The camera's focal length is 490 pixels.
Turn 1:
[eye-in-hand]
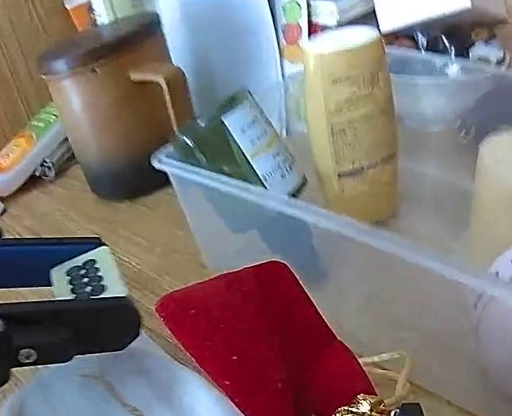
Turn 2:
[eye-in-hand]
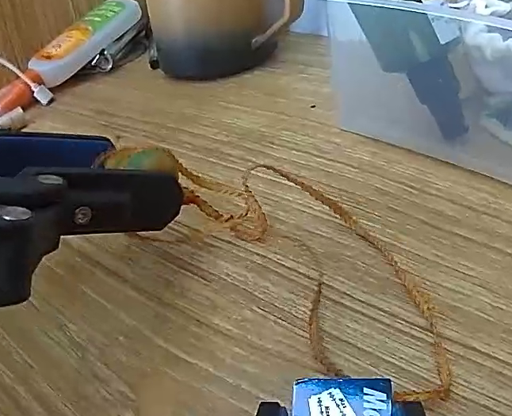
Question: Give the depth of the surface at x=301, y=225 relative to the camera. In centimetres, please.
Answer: 19.2 cm from the camera.

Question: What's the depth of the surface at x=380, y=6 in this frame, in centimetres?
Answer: About 18.7 cm from the camera.

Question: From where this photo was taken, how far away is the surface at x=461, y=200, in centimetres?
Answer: I'd say 19.1 cm.

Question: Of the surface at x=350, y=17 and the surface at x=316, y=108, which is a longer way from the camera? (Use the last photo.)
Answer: Looks like the surface at x=316, y=108.

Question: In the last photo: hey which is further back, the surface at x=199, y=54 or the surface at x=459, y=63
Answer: the surface at x=199, y=54

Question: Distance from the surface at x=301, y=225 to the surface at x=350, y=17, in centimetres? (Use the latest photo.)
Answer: ~9.5 cm

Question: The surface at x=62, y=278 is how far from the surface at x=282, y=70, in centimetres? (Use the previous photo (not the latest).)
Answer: They're about 24.0 cm apart.

